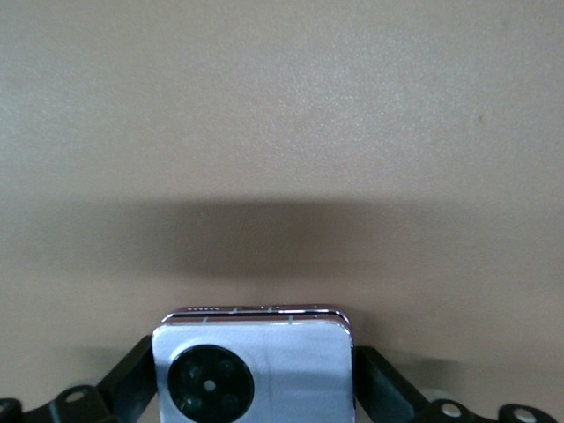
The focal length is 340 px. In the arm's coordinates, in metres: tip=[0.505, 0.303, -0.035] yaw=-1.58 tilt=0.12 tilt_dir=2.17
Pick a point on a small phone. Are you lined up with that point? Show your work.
Small phone: at (263, 363)
Spot straight below the gripper: (263, 344)
Offset right in the picture ≈ 0.007 m
Offset up in the picture ≈ 0.014 m, ignoring height (the point only appears below the landing spot because of the viewpoint)
Picture right, in the arm's axes = (cos(yaw), sin(yaw)) = (cos(-1.58), sin(-1.58)) = (-0.009, -1.000)
Picture up, in the arm's axes = (-sin(yaw), cos(yaw)) = (1.000, -0.009)
Move = offset right · picture right + offset up · picture up = 0.007 · (-0.009, -1.000) + 0.014 · (1.000, -0.009) = (0.014, -0.007) m
New position = tip + move = (0.505, 0.303) + (0.014, -0.007) = (0.519, 0.296) m
Length of the move = √(0.014² + (-0.007)²) = 0.016 m
Lined up (within 0.02 m)? 0.016 < 0.02, so yes
